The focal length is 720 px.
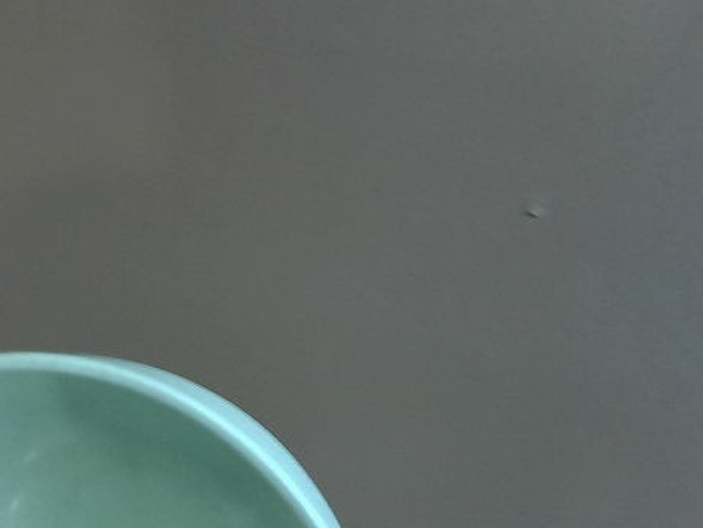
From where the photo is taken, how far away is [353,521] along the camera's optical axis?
225 millimetres

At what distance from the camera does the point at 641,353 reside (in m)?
0.22

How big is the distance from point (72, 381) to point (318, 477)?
8.2 cm

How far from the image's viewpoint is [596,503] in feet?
0.73

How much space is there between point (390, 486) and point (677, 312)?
101mm

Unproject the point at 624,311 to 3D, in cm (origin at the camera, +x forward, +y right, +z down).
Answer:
(22.1, 8.2, 1.4)

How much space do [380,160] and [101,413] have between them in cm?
11.1

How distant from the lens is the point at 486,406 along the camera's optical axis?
223 mm

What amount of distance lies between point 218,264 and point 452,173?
0.257 ft

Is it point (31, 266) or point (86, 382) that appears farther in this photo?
point (31, 266)

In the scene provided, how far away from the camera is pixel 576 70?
0.22 m

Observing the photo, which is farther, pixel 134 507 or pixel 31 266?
pixel 31 266

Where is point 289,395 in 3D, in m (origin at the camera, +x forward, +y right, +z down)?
(0.226, -0.020, 0.041)

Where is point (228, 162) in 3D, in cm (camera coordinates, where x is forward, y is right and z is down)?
(22.4, -3.9, -3.2)

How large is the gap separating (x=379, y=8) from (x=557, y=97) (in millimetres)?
60

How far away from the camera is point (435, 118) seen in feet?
0.73

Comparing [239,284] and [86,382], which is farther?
[239,284]

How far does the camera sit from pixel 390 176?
0.730 feet

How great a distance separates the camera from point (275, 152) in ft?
0.73

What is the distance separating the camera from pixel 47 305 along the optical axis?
0.748 feet

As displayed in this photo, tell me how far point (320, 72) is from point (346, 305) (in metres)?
0.07
